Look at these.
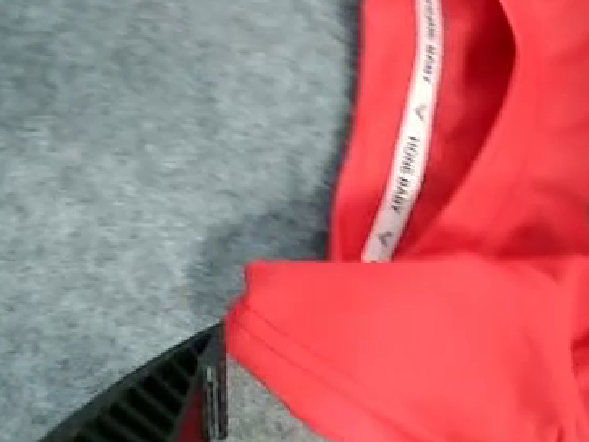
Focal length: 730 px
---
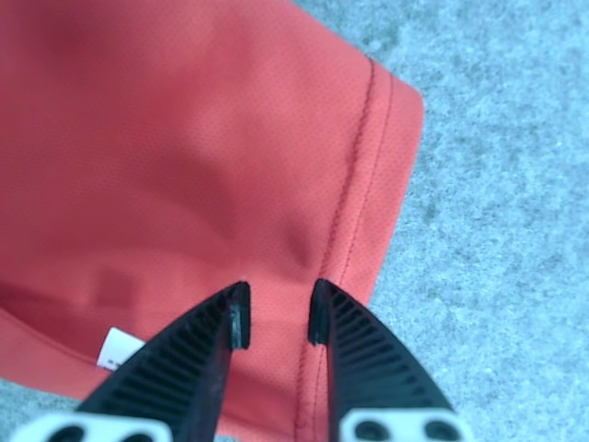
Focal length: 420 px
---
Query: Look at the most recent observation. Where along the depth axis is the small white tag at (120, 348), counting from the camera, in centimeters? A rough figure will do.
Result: 14 cm
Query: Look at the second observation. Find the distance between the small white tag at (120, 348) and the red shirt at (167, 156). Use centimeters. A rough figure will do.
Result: 7 cm
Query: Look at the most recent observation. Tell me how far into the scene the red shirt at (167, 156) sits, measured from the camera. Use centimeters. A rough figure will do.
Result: 14 cm
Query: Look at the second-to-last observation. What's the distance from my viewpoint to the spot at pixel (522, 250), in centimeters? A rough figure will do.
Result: 24 cm
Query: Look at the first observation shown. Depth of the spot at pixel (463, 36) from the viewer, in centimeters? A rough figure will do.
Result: 25 cm
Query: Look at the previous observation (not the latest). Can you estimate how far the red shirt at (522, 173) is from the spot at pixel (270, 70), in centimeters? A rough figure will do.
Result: 9 cm
